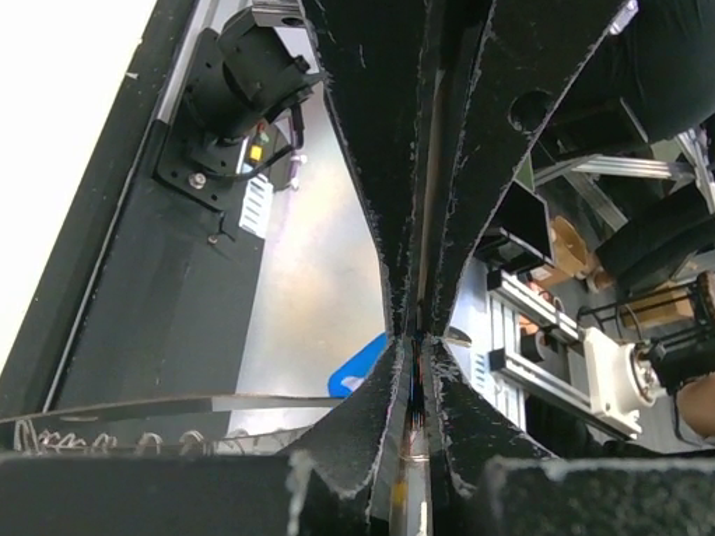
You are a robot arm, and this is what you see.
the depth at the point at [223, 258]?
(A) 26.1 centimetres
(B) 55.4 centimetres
B
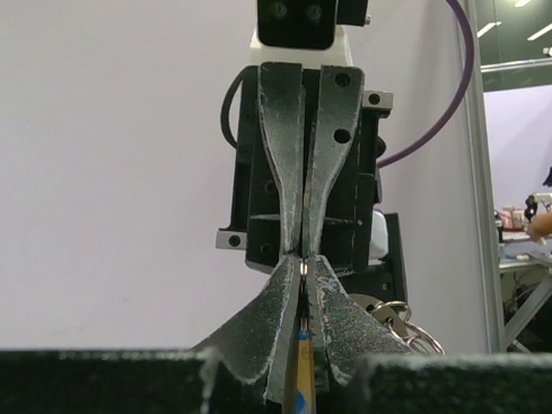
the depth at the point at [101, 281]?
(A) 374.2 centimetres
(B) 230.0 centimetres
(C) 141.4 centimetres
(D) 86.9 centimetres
D
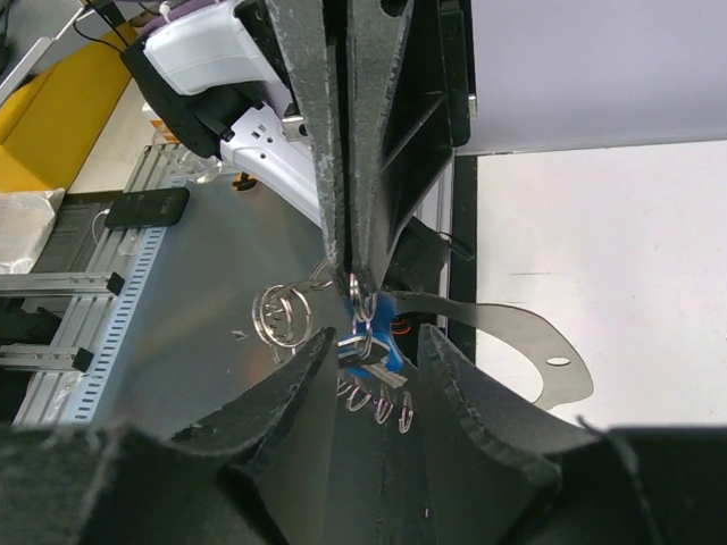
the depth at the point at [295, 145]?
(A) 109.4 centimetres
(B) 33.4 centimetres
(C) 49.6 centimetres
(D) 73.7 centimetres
C
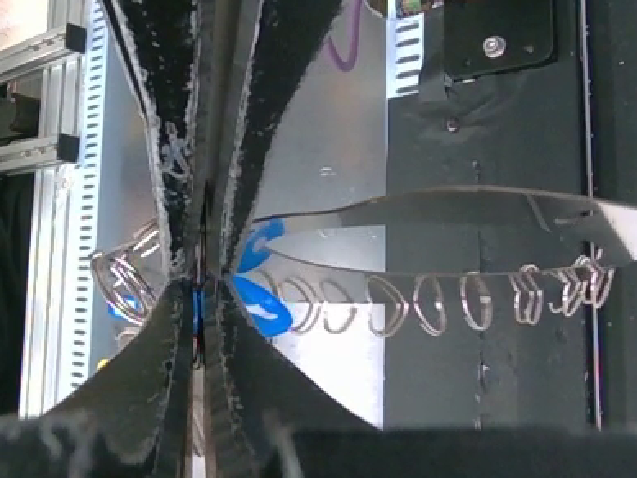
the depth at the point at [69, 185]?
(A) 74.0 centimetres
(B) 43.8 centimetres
A
